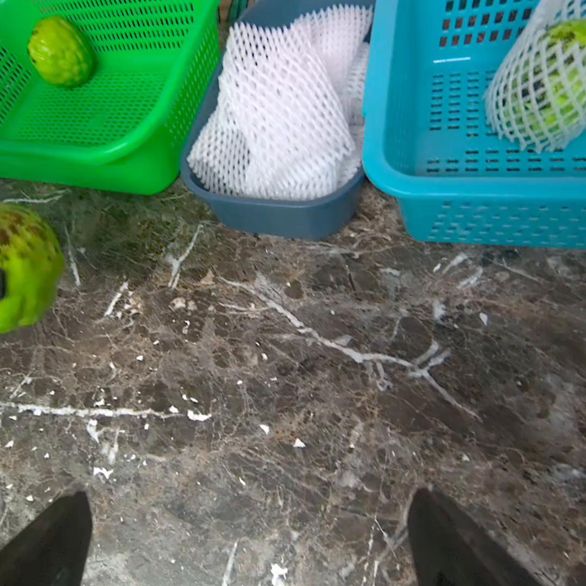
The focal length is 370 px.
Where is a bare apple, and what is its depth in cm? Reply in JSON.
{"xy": [61, 53], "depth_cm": 46.9}
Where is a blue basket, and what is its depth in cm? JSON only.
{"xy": [573, 220], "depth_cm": 22.9}
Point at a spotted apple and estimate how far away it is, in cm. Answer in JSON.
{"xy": [14, 242], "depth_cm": 20.2}
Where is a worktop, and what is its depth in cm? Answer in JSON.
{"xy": [290, 367], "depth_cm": 30.1}
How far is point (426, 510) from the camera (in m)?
0.086
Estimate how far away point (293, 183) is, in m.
0.291
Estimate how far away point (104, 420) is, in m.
0.327
